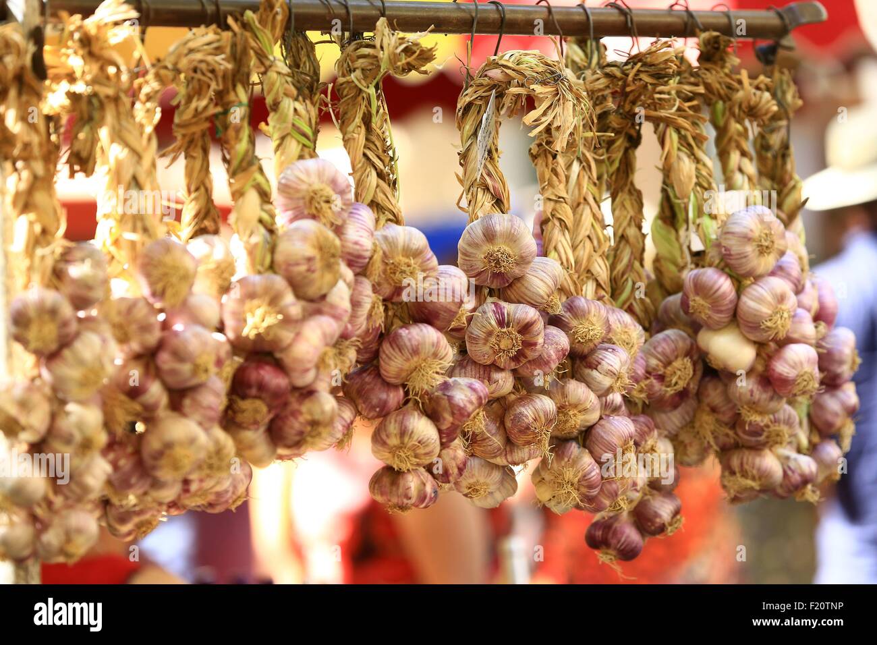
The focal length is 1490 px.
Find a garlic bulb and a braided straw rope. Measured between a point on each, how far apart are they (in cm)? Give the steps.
Garlic bulb: at (260, 313), depth ~ 92.4 cm
Braided straw rope: at (621, 164), depth ~ 117.2 cm
Gap across the image ~ 28.0 cm
Depth gap = 117.2 - 92.4 = 24.8 cm
Total distance = sqrt(gap across the image**2 + depth gap**2) = sqrt(28.0**2 + 24.8**2) = 37.4 cm
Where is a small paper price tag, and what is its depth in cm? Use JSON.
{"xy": [486, 133], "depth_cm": 106.4}
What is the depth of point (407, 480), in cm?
101.1
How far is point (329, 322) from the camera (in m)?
0.942
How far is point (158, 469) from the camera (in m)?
0.904
